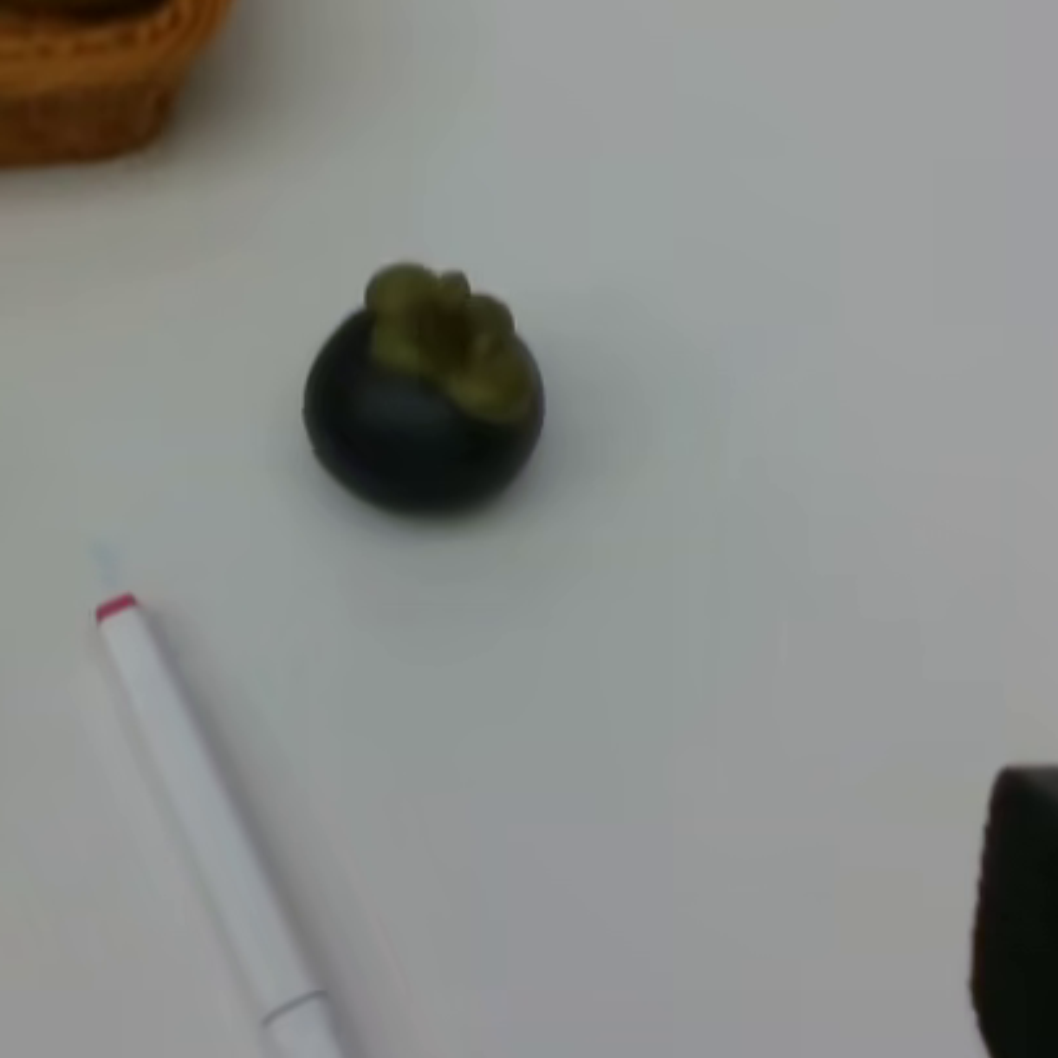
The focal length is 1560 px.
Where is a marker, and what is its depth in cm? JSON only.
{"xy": [292, 1007], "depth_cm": 33.6}
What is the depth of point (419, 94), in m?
0.51
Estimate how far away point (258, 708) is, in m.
0.39
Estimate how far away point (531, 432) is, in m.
0.39
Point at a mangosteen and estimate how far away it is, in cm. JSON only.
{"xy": [425, 386], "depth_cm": 37.9}
